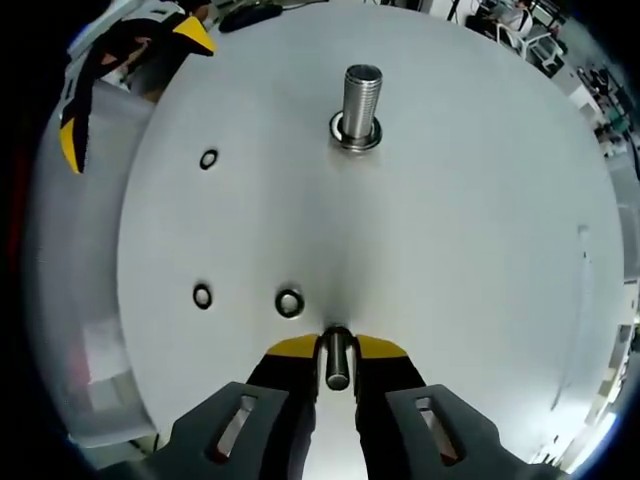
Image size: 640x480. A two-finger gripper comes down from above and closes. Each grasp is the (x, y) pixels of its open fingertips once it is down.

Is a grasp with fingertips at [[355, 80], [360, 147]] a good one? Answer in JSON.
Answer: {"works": true}

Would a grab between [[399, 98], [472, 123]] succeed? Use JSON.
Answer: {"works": false, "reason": "misses"}

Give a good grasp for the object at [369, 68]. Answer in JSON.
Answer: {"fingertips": [[325, 106], [392, 116]]}

